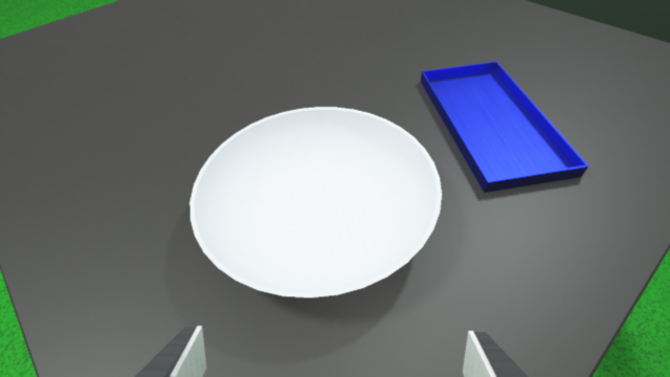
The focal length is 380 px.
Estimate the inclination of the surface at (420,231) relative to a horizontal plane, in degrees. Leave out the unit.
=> 52
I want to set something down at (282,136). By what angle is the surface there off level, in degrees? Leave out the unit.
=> 43
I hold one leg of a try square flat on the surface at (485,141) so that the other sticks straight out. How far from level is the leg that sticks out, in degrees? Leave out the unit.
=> 90
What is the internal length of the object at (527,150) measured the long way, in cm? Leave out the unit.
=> 17
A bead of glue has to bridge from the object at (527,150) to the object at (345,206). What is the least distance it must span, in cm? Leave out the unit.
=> 5
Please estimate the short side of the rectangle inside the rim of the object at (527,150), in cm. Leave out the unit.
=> 9
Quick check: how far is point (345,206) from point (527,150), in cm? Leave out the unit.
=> 18
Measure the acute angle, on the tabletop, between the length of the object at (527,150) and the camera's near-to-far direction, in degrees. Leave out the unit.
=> 7
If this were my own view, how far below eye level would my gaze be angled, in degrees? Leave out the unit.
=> 48
